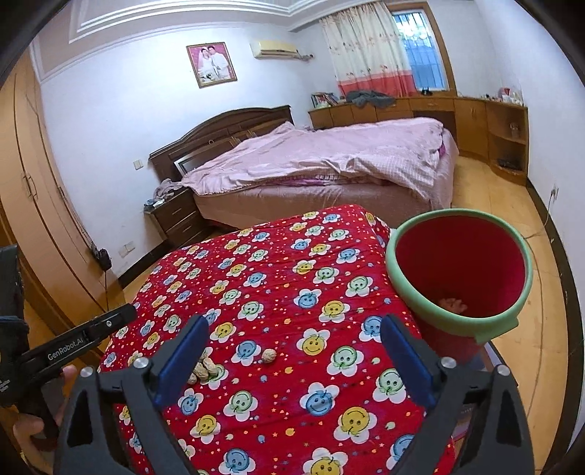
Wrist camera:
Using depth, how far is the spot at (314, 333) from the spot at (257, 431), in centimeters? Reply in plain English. The estimated distance from the spot at (257, 431) to the spot at (314, 333) is 13.6 cm.
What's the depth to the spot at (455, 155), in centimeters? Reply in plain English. The spot at (455, 155) sits 157.5 cm from the camera.
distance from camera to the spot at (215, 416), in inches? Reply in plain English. The distance from the camera to the spot at (215, 416) is 7.6 in.
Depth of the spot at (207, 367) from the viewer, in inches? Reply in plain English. The spot at (207, 367) appears at a camera distance of 9.5 in.
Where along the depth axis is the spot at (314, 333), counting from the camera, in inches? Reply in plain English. From the lens, the spot at (314, 333) is about 10.3 in away.
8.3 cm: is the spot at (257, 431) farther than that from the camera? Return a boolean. true
